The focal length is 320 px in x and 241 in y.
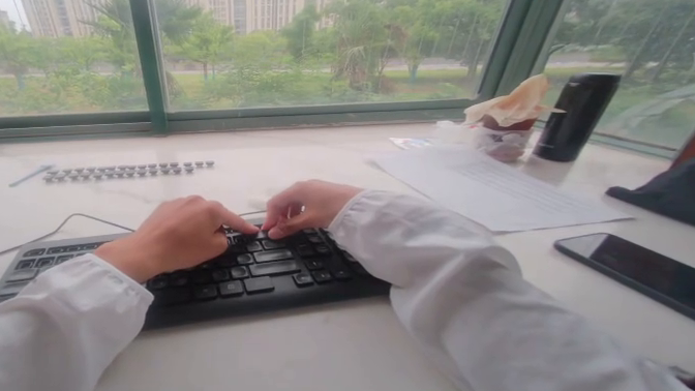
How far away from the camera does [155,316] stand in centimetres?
25.3

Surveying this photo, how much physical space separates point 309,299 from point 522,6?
3.424ft

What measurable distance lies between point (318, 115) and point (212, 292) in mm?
762

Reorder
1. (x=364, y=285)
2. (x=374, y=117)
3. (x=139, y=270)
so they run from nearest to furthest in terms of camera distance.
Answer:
(x=139, y=270), (x=364, y=285), (x=374, y=117)

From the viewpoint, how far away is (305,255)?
359 mm

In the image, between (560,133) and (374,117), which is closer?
(560,133)

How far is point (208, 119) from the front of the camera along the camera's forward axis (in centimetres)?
77.9

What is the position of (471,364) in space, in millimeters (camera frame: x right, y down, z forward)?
(71, 142, 274)

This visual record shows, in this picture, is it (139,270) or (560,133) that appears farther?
(560,133)

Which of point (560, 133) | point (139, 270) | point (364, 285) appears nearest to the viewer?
point (139, 270)

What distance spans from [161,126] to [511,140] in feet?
2.474

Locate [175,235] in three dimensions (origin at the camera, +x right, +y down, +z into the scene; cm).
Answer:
(-14.5, 5.0, 25.7)

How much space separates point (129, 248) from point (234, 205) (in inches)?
9.26

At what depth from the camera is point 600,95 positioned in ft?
2.337

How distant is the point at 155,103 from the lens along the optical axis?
654mm

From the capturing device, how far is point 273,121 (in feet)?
2.828

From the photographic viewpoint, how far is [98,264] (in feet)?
0.692

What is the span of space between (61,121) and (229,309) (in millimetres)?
1723

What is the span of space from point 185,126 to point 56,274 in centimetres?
68.4

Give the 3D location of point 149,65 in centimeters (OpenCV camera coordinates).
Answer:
(-42.8, -38.8, 58.9)

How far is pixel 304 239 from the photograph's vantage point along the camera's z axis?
382 mm

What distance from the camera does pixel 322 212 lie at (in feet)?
1.131
